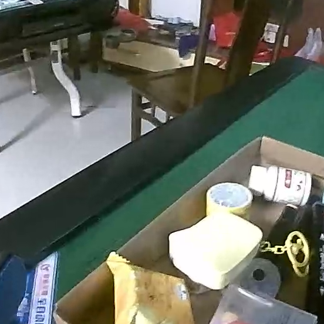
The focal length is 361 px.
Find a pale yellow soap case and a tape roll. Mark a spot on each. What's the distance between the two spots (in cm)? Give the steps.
Pale yellow soap case: at (216, 249), depth ≈ 23.7 cm
Tape roll: at (229, 202), depth ≈ 28.1 cm
Difference in the image plane ≈ 3.0 cm
Depth difference = 28.1 - 23.7 = 4.4 cm
Distance = √(difference in the image plane² + depth difference²) = √(3.0² + 4.4²) = 5.3 cm
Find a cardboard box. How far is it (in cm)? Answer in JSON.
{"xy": [155, 237], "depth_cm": 25.9}
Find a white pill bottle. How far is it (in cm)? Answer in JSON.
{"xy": [281, 184], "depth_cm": 31.4}
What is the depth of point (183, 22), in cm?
257.9
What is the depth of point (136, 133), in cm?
142.6
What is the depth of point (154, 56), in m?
2.321
